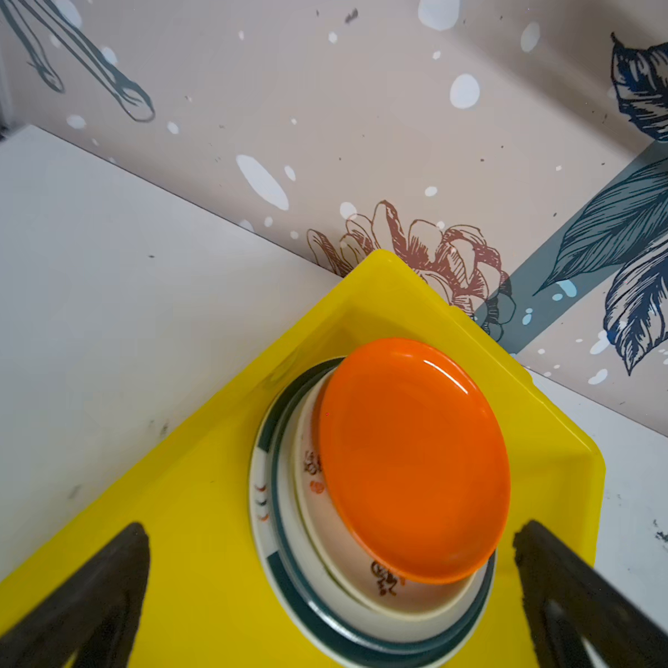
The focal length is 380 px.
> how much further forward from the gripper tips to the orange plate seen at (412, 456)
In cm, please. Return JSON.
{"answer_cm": 13.0}
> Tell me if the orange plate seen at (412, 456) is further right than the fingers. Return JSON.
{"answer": true}
